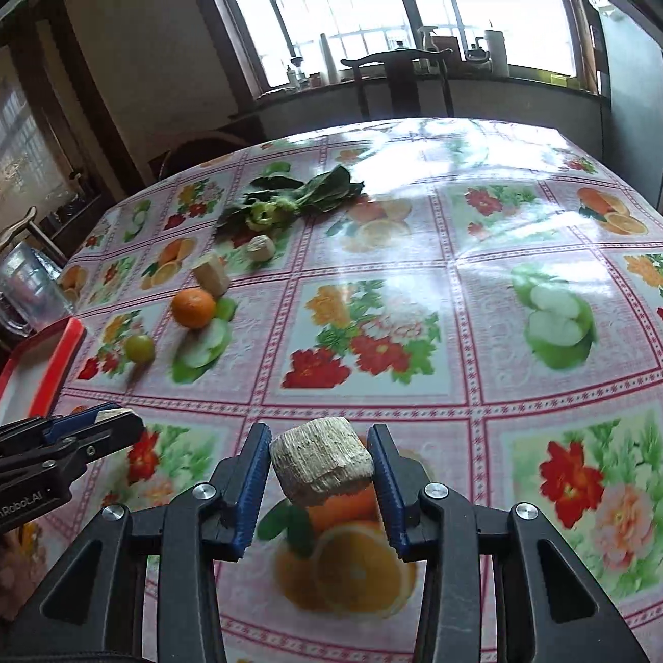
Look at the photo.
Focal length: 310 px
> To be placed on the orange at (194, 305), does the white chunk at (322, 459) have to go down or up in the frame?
up
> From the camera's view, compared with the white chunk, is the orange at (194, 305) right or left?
left
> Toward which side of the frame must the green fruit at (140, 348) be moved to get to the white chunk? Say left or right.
right
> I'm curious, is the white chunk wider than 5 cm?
no
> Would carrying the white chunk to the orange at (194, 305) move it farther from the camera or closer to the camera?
farther
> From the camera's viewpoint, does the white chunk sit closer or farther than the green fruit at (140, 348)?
closer
